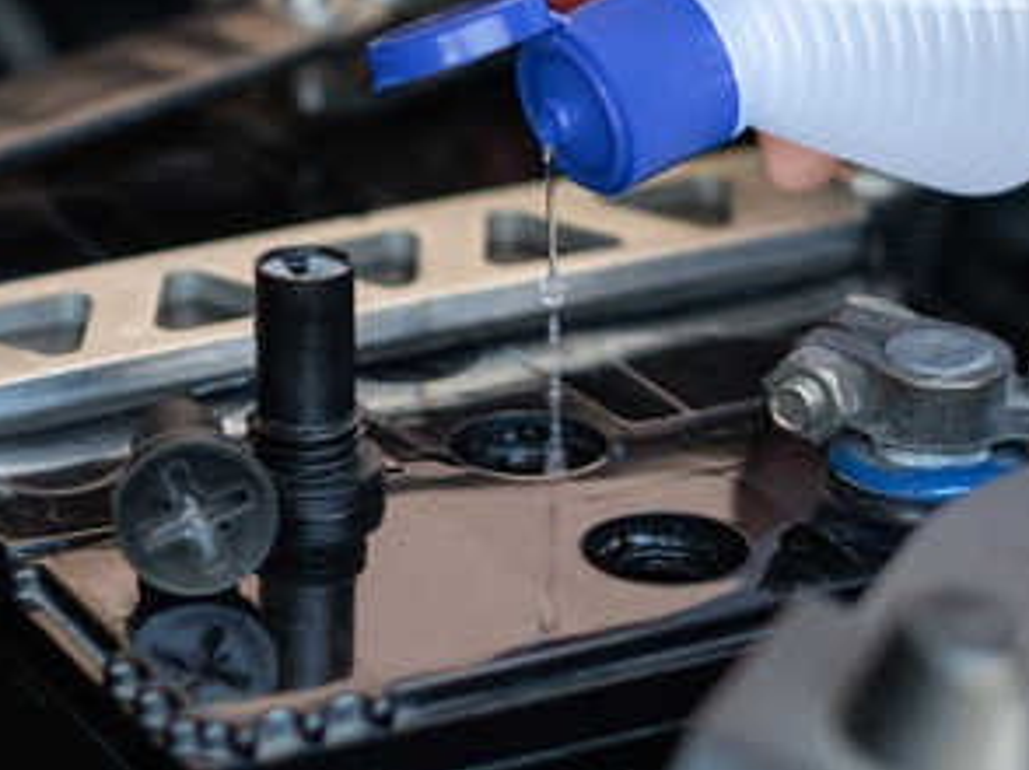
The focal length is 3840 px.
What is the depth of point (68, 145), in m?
0.782
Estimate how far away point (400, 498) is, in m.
0.647
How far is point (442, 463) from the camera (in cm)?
66.1
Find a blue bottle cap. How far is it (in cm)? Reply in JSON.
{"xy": [589, 75], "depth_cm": 63.1}
